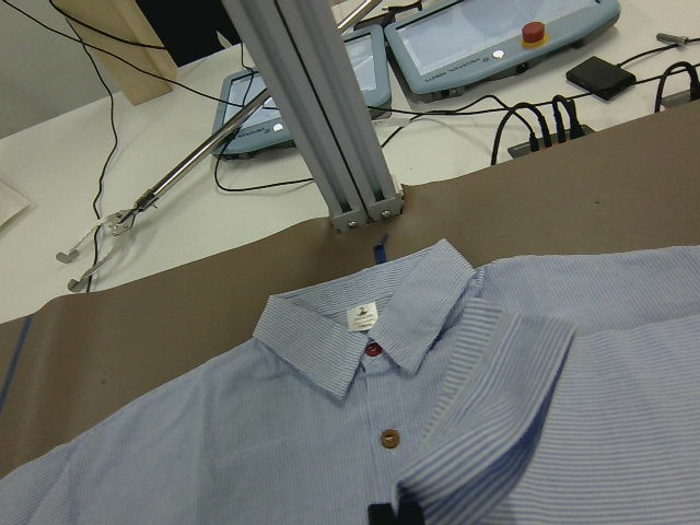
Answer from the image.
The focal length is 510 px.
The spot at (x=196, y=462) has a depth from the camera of 38.5 cm.
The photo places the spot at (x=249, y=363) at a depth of 42.1 cm.
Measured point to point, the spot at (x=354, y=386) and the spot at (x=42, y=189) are 83.6 cm apart.
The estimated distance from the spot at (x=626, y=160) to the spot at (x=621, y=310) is 15.2 cm.
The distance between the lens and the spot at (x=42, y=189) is 94.0 cm.
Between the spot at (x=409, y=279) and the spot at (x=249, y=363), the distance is 15.0 cm.
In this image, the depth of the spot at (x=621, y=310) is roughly 35.1 cm.
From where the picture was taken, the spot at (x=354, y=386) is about 38.2 cm away.
